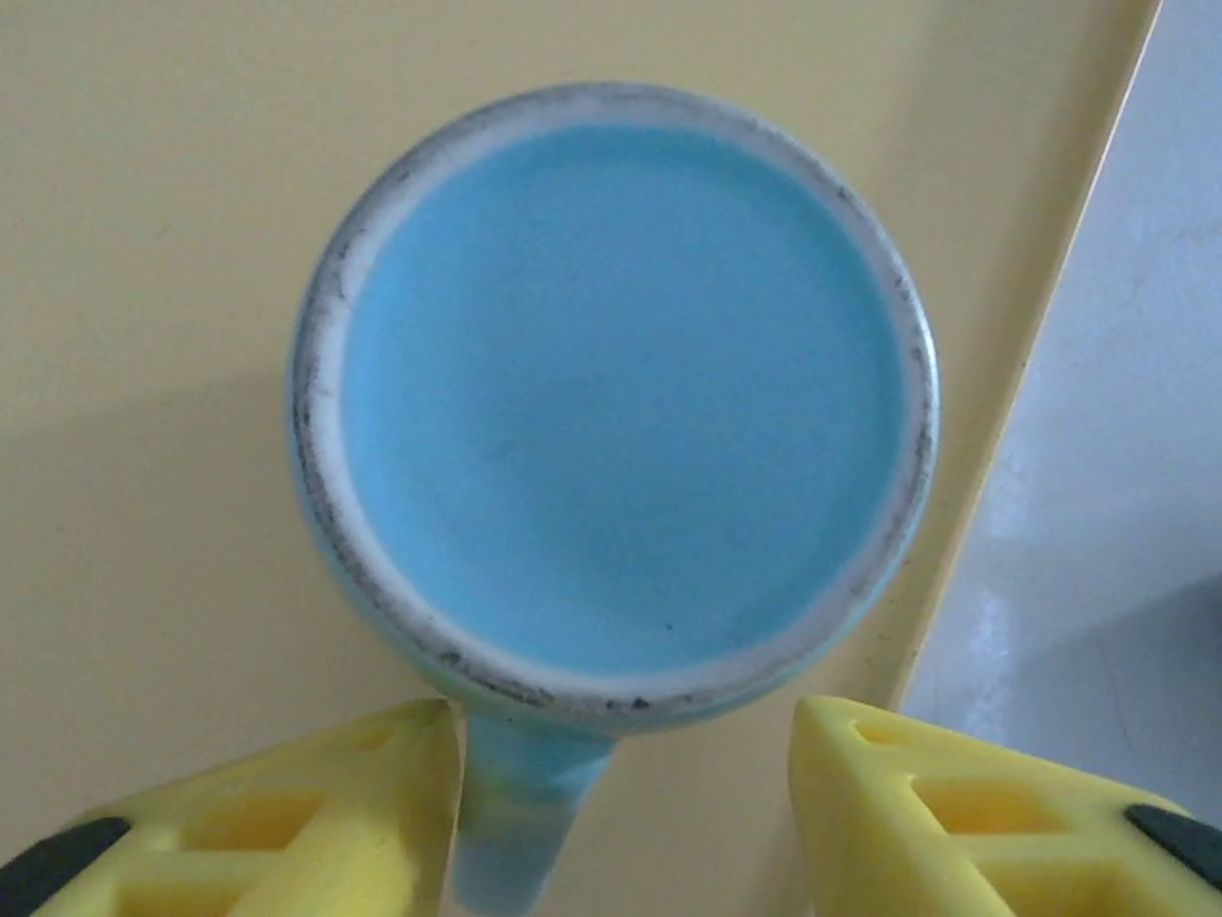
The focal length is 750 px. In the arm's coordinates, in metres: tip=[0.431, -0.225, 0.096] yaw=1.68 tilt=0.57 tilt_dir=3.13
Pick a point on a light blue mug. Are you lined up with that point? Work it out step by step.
Light blue mug: at (611, 383)
Where the gripper would land: (599, 656)
Gap right in the picture ≈ -0.003 m
Gap up in the picture ≈ 0.039 m
Picture right, in the arm's axes = (cos(yaw), sin(yaw)) = (cos(1.68), sin(1.68)) = (-0.109, 0.994)
Picture up, in the arm's axes = (-sin(yaw), cos(yaw)) = (-0.994, -0.109)
Move = gap right × picture right + gap up × picture up = -0.003 × (-0.109, 0.994) + 0.039 × (-0.994, -0.109) = (-0.038, -0.007) m
Target = tip + move = (0.431, -0.225) + (-0.038, -0.007) = (0.393, -0.232) m
Length of the move = √((-0.038)² + (-0.007)²) = 0.039 m
Lined up (within 0.02 m)? 0.039 ≥ 0.02, so no
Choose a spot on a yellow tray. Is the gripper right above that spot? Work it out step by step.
Yellow tray: at (153, 191)
Where the gripper would land: (599, 656)
Gap right in the picture ≈ -0.098 m
Gap up in the picture ≈ 0.102 m
Picture right, in the arm's axes = (cos(yaw), sin(yaw)) = (cos(1.68), sin(1.68)) = (-0.109, 0.994)
Picture up, in the arm's axes = (-sin(yaw), cos(yaw)) = (-0.994, -0.109)
Move = gap right × picture right + gap up × picture up = -0.098 × (-0.109, 0.994) + 0.102 × (-0.994, -0.109) = (-0.091, -0.109) m
Target = tip + move = (0.431, -0.225) + (-0.091, -0.109) = (0.340, -0.334) m
Length of the move = √((-0.091)² + (-0.109)²) = 0.142 m
Lined up (within 0.02 m)? 0.142 ≥ 0.02, so no
